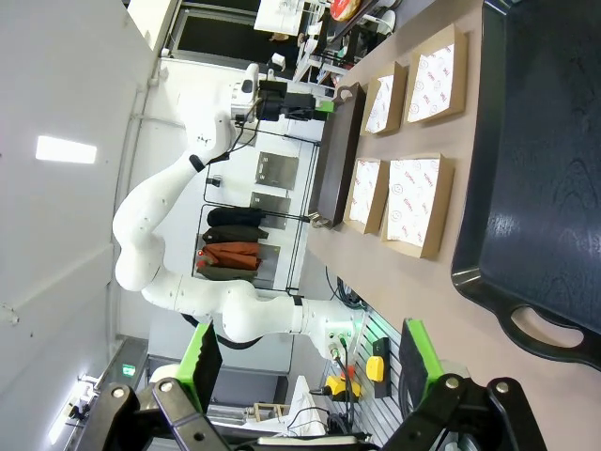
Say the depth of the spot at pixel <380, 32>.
108.6 in
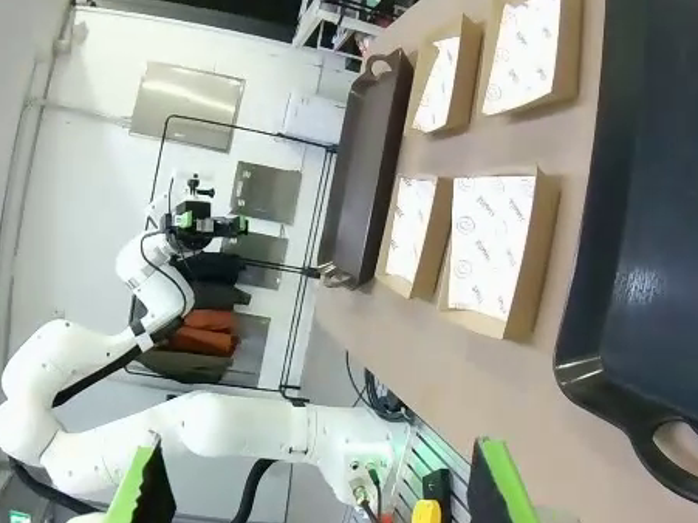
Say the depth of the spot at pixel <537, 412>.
16.6 in
